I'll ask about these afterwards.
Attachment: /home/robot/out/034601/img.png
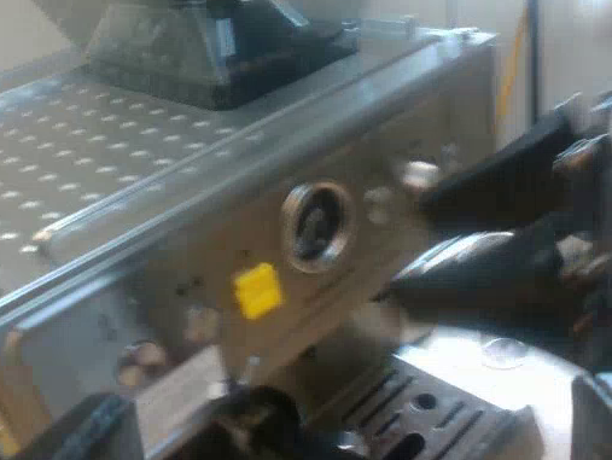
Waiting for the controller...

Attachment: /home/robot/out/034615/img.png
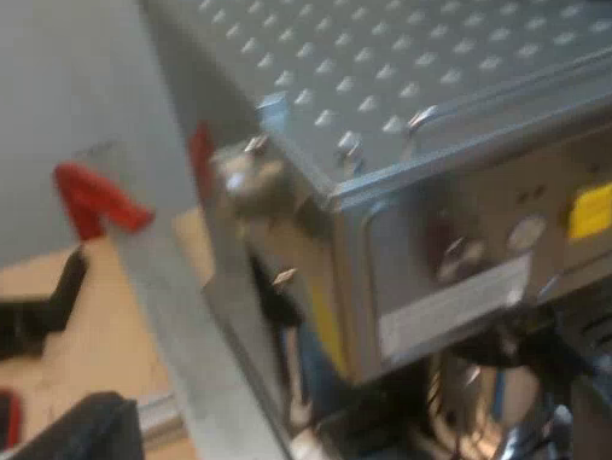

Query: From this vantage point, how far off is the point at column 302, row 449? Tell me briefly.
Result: It's 18.5 inches away.
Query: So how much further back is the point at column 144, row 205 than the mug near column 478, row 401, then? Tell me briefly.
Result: By about 10.3 inches.
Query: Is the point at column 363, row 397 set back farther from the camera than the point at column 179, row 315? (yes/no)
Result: no
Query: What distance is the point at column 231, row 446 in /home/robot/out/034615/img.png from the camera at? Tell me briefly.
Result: About 18.9 inches from the camera.
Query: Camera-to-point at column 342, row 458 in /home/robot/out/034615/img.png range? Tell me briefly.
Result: Approximately 18.0 inches.
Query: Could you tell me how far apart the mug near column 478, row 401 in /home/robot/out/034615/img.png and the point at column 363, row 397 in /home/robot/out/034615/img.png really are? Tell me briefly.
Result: That's roughly 3.7 inches.
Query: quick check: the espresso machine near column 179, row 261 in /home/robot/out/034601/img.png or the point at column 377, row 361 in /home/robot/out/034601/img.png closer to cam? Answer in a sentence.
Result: The nearer one is the espresso machine near column 179, row 261 in /home/robot/out/034601/img.png.
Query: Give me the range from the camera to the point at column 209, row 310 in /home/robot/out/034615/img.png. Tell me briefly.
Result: Looks like 22.8 inches.
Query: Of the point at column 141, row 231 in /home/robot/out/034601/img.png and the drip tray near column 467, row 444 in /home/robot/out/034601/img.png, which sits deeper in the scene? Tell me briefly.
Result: Farther: the drip tray near column 467, row 444 in /home/robot/out/034601/img.png
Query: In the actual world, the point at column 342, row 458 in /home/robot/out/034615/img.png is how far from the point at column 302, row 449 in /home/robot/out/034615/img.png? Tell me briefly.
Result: Close to 1.1 inches.
